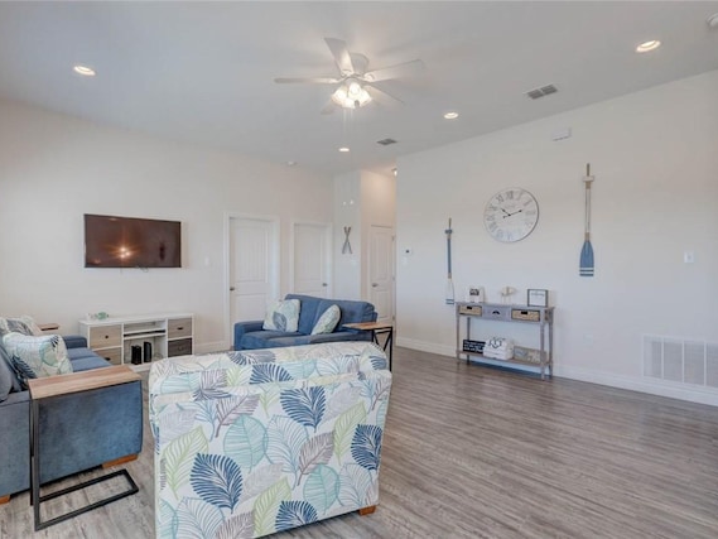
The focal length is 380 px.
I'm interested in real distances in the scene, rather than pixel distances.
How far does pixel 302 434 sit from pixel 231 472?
12.5 inches

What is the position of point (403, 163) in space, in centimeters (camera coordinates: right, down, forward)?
(70, -169, 604)

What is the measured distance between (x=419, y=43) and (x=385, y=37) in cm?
29

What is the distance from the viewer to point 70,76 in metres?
3.38

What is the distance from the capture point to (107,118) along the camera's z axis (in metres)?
4.38

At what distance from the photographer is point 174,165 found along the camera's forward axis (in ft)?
17.1

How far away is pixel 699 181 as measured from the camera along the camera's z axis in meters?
3.59

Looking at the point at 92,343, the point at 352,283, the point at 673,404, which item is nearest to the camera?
the point at 673,404

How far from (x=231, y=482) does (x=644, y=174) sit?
4492mm

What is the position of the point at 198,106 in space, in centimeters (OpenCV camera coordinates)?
(-173, -176, 405)

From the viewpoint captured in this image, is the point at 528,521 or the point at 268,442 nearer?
the point at 268,442

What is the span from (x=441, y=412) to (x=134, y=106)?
14.5 feet

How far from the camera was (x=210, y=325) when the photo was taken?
5588 mm

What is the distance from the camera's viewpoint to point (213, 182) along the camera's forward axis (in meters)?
5.61

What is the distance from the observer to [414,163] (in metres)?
5.88

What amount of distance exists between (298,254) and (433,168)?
2.77 meters

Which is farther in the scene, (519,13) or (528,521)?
(519,13)

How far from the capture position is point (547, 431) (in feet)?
9.76

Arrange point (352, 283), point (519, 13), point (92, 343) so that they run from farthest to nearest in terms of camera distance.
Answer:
1. point (352, 283)
2. point (92, 343)
3. point (519, 13)

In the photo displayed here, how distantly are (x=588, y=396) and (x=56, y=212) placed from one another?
602cm

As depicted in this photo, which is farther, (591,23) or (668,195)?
(668,195)

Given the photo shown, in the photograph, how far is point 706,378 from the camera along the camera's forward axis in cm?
355

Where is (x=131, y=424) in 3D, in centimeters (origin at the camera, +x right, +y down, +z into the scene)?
(-148, 101, 243)
